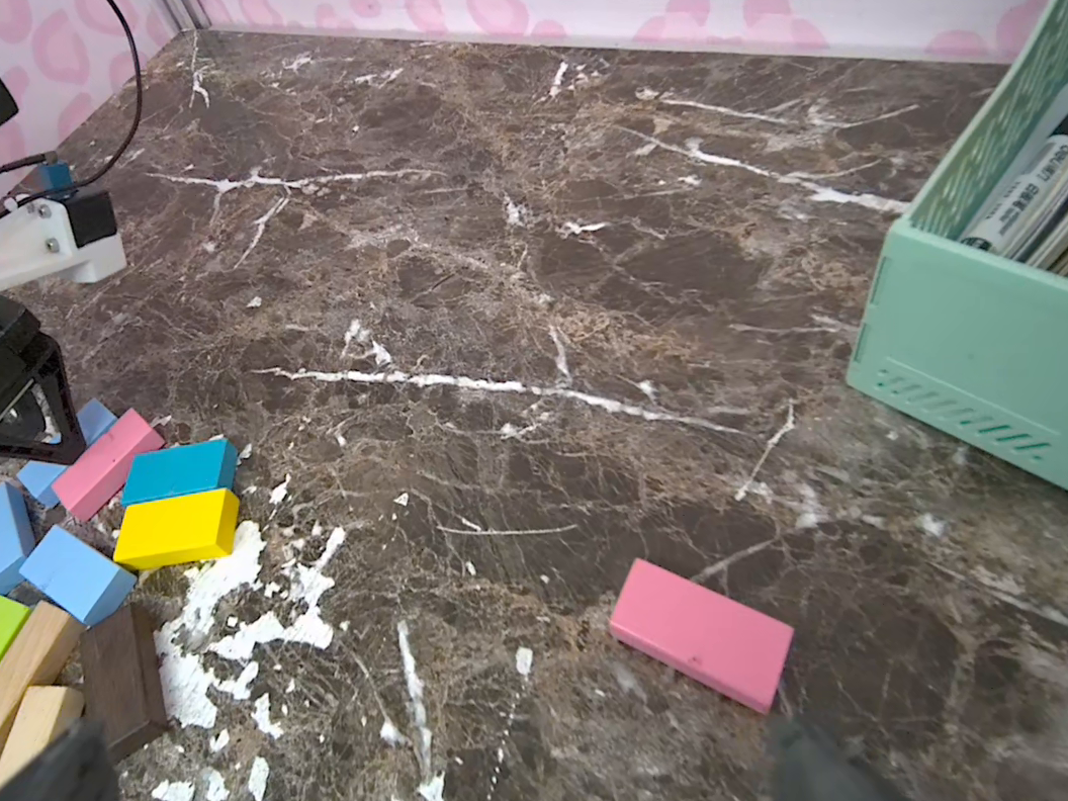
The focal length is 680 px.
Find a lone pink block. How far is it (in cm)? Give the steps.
Pixel: (698, 636)
Opposite edges: (684, 674), (721, 595)
Size in pixels = √((721 - 684)² + (674 - 595)²) = 87 px
Real size ≈ 3.1 cm
Distance from the camera = focal length · real size / size in pixels = 680 · 3.1 / 87 = 24.2 cm
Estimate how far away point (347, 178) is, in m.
0.51
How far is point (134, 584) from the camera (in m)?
0.36
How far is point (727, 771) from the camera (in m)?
0.24
